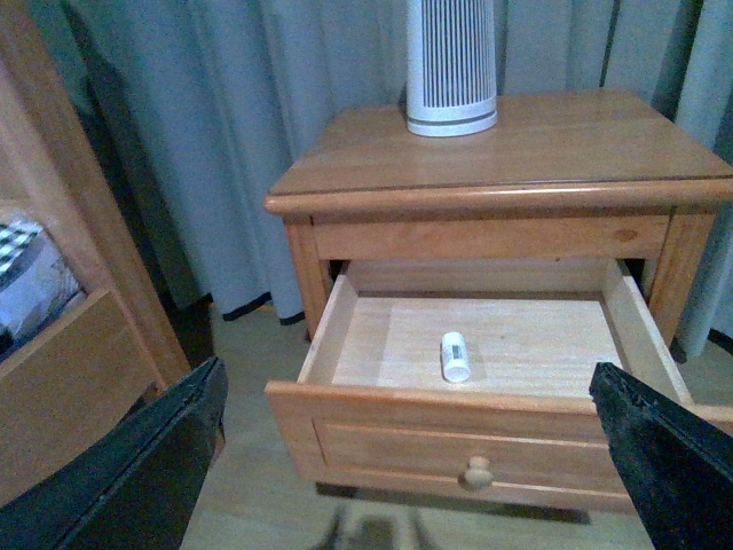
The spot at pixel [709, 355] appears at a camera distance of 84 centimetres.
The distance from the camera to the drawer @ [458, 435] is 39 centimetres.
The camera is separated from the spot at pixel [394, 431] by 40 centimetres.
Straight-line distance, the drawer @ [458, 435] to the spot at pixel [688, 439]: 33 centimetres.
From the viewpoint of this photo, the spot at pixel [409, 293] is 65 centimetres away.
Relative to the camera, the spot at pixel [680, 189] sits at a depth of 43 centimetres.
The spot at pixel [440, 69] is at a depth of 60 centimetres.
